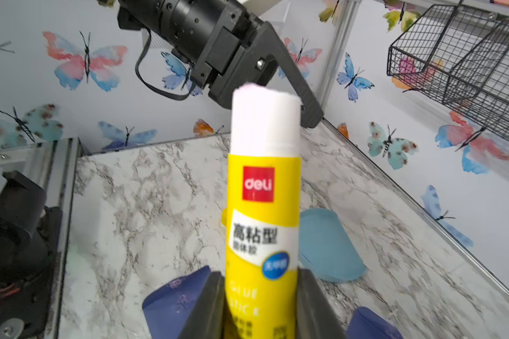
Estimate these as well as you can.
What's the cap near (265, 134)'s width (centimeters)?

about 2.0 cm

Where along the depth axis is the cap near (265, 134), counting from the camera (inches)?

about 2.6 in

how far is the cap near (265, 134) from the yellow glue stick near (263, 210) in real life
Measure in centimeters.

about 1.9 cm

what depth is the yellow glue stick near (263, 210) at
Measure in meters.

about 0.065 m

